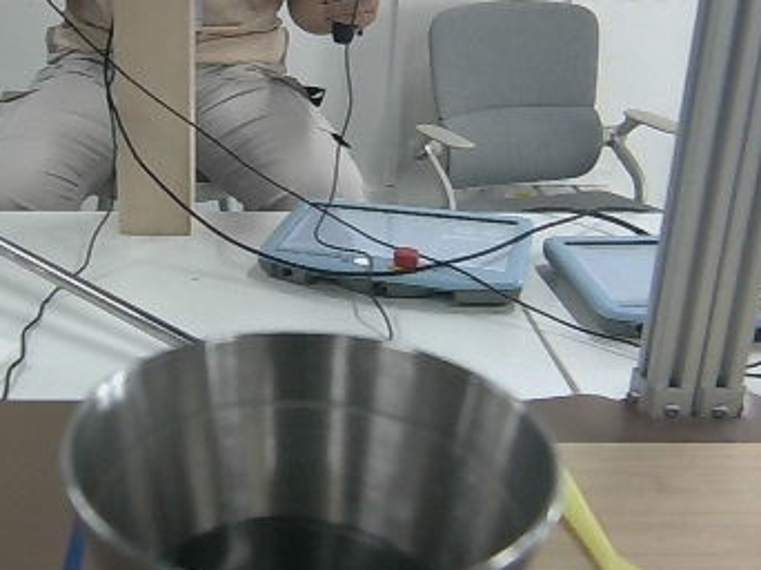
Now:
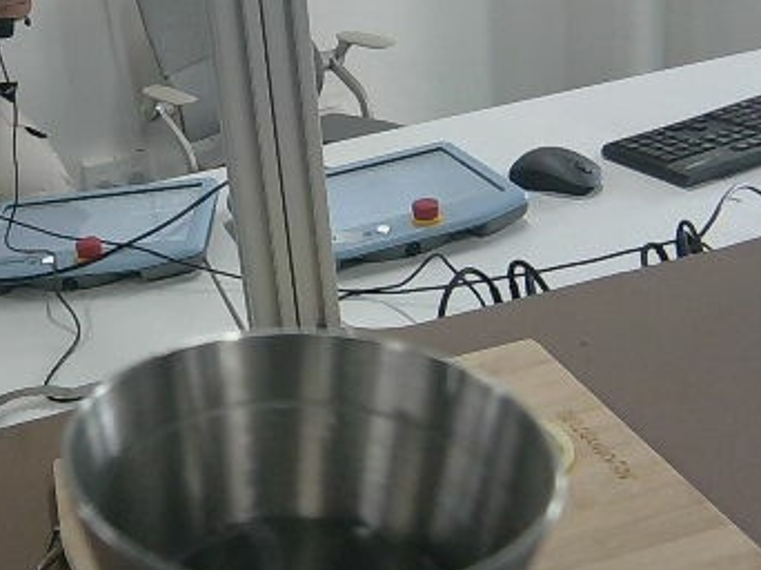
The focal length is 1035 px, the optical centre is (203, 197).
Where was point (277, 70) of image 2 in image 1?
[756, 104]
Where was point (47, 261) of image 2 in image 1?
[361, 262]
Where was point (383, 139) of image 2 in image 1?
hidden
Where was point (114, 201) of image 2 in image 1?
[424, 221]
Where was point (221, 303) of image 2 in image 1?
[537, 342]
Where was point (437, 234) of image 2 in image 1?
out of view
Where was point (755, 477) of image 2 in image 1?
out of view
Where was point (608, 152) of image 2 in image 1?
out of view
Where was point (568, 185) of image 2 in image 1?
out of view
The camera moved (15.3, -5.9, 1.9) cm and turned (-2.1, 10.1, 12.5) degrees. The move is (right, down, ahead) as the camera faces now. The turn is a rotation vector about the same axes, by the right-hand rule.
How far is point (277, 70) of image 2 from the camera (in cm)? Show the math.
Match in image 1: (756, 104)
Lens distortion: small
With the camera's turn undone = (756, 104) rotated by (2.1, -10.1, -12.5) degrees = (509, -17)
Shift in x = 509 - 277 = 232 px
Pixels from centre = 509 - 203 = 306 px
Depth = (focal length * move right - pixels from centre * move ahead) / shift = (1035 * 15.3 - 306 * 1.9) / 232 = (15835.5 - 581.4) / 232 = 15254.1 / 232 = 65.8 cm
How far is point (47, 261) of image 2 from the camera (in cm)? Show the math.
Match in image 1: (361, 262)
Lens distortion: small
With the camera's turn undone = (361, 262) rotated by (2.1, -10.1, -12.5) degrees = (185, 208)
Shift in x = 185 - 47 = 138 px
Pixels from centre = 185 - 203 = -18 px
Depth = (focal length * move right - pixels from centre * move ahead) / shift = (1035 * 15.3 - (-18) * 1.9) / 138 = (15835.5 - (-34.2)) / 138 = 15869.7 / 138 = 115.0 cm
